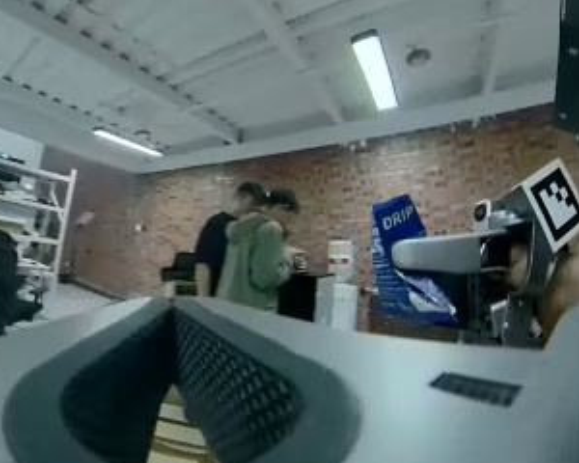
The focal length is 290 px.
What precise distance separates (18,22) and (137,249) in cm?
509.3

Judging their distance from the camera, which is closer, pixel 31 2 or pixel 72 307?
pixel 31 2

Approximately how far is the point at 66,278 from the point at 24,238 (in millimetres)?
3605

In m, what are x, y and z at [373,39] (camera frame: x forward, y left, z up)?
(2.158, -0.801, 1.494)

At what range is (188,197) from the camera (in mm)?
5425

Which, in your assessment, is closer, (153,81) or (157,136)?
(153,81)

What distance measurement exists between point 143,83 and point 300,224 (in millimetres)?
3049

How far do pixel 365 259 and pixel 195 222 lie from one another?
296.7 cm

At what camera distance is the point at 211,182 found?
5245mm

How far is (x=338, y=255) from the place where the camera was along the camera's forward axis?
13.405ft

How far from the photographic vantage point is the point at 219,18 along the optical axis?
7.397 ft

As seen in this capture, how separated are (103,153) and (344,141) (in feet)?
14.452

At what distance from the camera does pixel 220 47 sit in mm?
2699

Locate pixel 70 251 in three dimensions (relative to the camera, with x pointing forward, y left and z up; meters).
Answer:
(6.613, 5.815, -0.917)

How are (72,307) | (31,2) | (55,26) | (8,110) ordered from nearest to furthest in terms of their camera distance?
(31,2), (55,26), (8,110), (72,307)

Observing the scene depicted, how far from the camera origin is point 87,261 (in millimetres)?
6501

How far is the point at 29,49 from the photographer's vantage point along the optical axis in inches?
79.37

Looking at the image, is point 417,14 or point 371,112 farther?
point 371,112

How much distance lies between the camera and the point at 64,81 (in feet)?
9.329

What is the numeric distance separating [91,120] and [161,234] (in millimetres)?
2703

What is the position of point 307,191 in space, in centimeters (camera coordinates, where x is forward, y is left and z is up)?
(460.8, -28.9, 59.3)

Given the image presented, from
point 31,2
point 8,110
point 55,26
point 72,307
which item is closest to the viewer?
point 31,2

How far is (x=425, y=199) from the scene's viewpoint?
401.5cm
